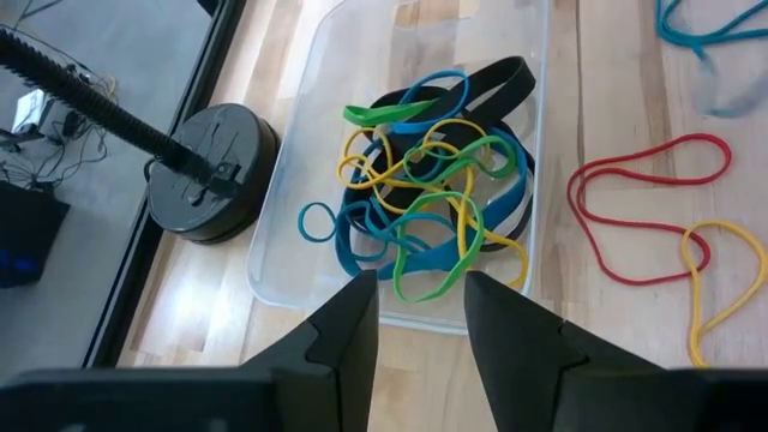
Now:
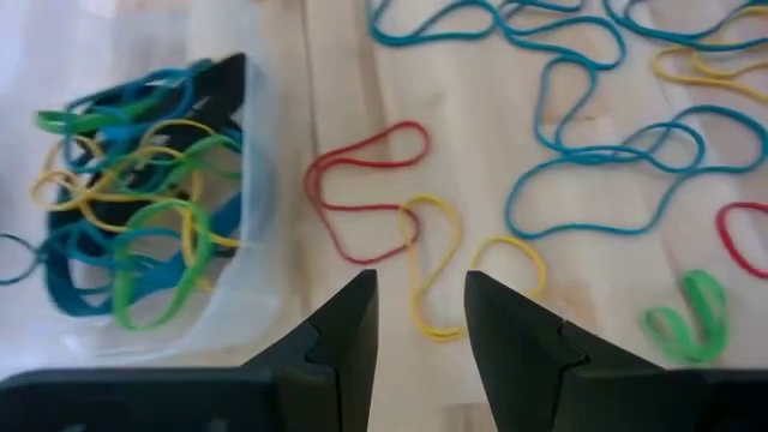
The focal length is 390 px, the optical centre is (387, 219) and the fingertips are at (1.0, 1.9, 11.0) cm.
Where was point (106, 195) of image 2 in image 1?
[394, 180]
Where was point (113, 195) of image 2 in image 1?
[399, 181]
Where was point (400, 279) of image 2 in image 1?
[676, 309]
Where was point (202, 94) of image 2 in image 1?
[475, 96]
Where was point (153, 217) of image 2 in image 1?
[427, 204]
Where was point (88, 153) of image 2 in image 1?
[377, 143]
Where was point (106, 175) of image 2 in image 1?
[396, 164]
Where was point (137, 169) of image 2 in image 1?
[415, 161]
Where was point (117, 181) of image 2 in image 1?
[405, 170]
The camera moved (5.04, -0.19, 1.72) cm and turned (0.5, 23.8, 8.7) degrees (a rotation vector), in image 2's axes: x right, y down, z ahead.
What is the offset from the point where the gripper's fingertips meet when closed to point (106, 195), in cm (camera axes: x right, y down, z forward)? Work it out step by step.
Same point in image 1: (394, 180)
Lens distortion: small
With the camera's turn undone = (394, 180) rotated by (-0.5, -23.8, -8.7) degrees = (217, 193)
Parallax in x = 217 - 106 = 111 px
Pixels from centre = 217 - 387 = -170 px
Depth = (focal length * move right - pixels from centre * move ahead) / parallax = (390 * 5.04 - (-170) * 1.72) / 111 = (1965.6 - (-292.4)) / 111 = 2258 / 111 = 20.3 cm
Right of the camera ≈ -14.8 cm
Down from the camera ≈ -1.3 cm
From the fingertips = (right, down, depth) - fingertips = (-14.8, -1.3, 20.3) - (1.0, 1.9, 11.0) = (-15.8, -3.2, 9.3) cm
Between the fingers? no
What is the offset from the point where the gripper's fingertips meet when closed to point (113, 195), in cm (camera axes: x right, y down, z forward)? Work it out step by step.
Same point in image 1: (399, 181)
Lens distortion: small
With the camera's turn undone = (399, 181) rotated by (-0.5, -23.8, -8.7) degrees = (223, 193)
Parallax in x = 223 - 113 = 110 px
Pixels from centre = 223 - 387 = -164 px
Depth = (focal length * move right - pixels from centre * move ahead) / parallax = (390 * 5.04 - (-164) * 1.72) / 110 = (1965.6 - (-282.08)) / 110 = 2247.68 / 110 = 20.4 cm
Right of the camera ≈ -14.5 cm
Down from the camera ≈ -1.3 cm
From the fingertips = (right, down, depth) - fingertips = (-14.5, -1.3, 20.4) - (1.0, 1.9, 11.0) = (-15.5, -3.2, 9.4) cm
Between the fingers? no
